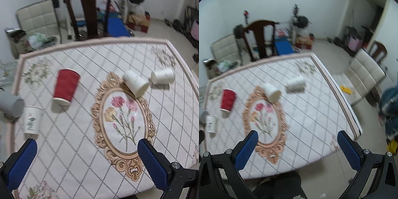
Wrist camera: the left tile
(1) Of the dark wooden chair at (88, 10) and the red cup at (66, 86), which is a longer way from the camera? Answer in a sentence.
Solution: From the camera's viewpoint, the farther of the dark wooden chair at (88, 10) and the red cup at (66, 86) is the dark wooden chair.
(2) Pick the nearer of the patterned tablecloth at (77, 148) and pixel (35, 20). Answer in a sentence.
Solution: In the comparison between the patterned tablecloth at (77, 148) and pixel (35, 20), the closer to the camera is the patterned tablecloth at (77, 148).
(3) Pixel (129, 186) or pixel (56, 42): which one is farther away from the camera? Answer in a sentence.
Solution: Comparing pixel (56, 42) and pixel (129, 186), the more distant object is pixel (56, 42).
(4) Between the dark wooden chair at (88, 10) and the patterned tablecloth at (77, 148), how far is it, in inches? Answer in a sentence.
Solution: As the crow flies, the patterned tablecloth at (77, 148) to the dark wooden chair at (88, 10) is 44.9 inches.
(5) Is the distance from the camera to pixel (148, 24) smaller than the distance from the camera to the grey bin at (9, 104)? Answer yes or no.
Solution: No.
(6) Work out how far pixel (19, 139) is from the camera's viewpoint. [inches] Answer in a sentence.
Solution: From the viewpoint of this photo, pixel (19, 139) is 14.3 inches away.
